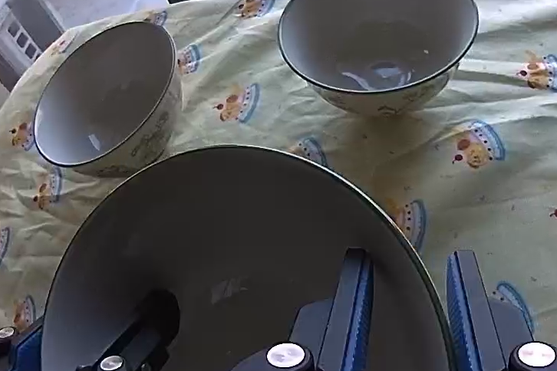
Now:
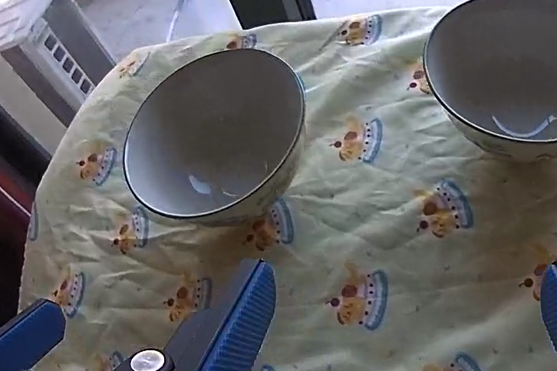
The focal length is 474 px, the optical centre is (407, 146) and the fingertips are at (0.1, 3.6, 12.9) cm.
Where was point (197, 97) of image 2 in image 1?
[104, 68]
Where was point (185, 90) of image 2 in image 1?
[94, 63]
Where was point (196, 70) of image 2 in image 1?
[101, 44]
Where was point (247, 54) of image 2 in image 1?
[140, 28]
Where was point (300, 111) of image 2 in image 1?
[172, 75]
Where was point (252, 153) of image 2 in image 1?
[142, 115]
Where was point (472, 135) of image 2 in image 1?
[320, 91]
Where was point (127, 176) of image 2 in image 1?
[36, 135]
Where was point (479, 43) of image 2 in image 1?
[343, 8]
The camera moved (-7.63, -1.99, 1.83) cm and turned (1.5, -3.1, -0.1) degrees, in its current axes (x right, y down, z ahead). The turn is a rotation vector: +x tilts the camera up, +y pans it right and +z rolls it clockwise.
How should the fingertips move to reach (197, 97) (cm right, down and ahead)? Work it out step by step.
Same point in image 1: (104, 68)
Lens distortion: too large to triangulate
Depth ≈ 30.6 cm
Right of the camera ≈ -14.6 cm
Down from the camera ≈ -3.4 cm
From the fingertips = (right, down, depth) - fingertips = (-14.6, -3.4, 30.6) - (0.1, 3.6, 12.9) = (-14.7, -7.0, 17.7) cm
Would the fingertips close on that exact spot? no
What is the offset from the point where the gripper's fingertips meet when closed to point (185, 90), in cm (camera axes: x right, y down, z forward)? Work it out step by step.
Same point in image 1: (94, 63)
Lens distortion: too large to triangulate
Depth ≈ 30.3 cm
Right of the camera ≈ -15.4 cm
Down from the camera ≈ -3.9 cm
From the fingertips = (right, down, depth) - fingertips = (-15.4, -3.9, 30.3) - (0.1, 3.6, 12.9) = (-15.5, -7.5, 17.4) cm
Would the fingertips close on that exact spot? no
